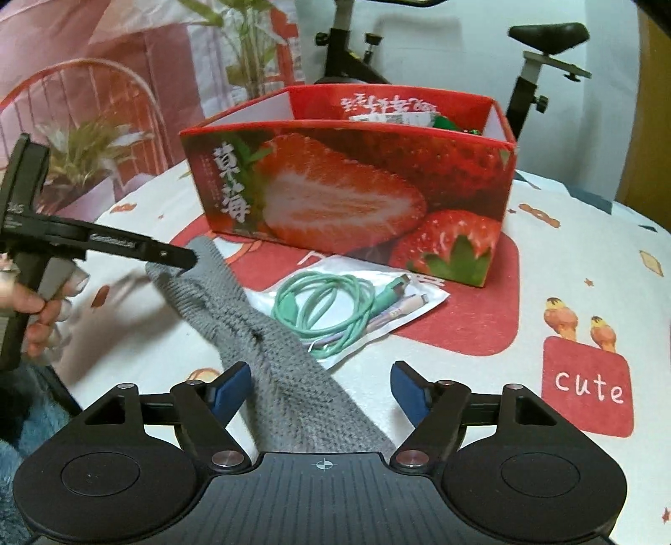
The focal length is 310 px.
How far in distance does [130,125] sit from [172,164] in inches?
5.48

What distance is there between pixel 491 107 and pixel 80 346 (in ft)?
1.774

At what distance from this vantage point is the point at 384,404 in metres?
0.185

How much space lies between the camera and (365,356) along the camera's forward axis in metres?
0.213

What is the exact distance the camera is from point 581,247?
0.872ft

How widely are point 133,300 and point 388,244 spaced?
0.846ft

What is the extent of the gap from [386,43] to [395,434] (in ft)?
4.158

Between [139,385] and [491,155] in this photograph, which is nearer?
[491,155]

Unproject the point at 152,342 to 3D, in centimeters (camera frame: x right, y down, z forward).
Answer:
(-14.5, 4.2, 24.3)

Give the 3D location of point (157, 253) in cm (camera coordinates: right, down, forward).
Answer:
(-12.9, -3.2, 22.2)

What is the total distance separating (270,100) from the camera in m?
0.377

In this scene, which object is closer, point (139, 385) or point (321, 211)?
point (139, 385)

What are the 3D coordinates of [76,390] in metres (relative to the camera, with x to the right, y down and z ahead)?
(-0.220, 0.087, 0.209)

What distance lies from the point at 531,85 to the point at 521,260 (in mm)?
701

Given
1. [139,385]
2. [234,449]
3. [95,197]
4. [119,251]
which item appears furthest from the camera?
[95,197]

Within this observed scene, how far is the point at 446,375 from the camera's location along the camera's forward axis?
193mm

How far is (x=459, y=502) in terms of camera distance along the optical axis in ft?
0.136

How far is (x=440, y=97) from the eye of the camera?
32.2 cm

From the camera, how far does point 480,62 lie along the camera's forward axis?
0.760 meters

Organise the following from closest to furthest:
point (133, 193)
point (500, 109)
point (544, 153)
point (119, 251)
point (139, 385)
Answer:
point (119, 251) < point (139, 385) < point (500, 109) < point (133, 193) < point (544, 153)

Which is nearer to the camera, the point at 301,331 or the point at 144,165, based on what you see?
the point at 301,331

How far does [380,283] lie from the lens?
0.842ft

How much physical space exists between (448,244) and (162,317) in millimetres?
255
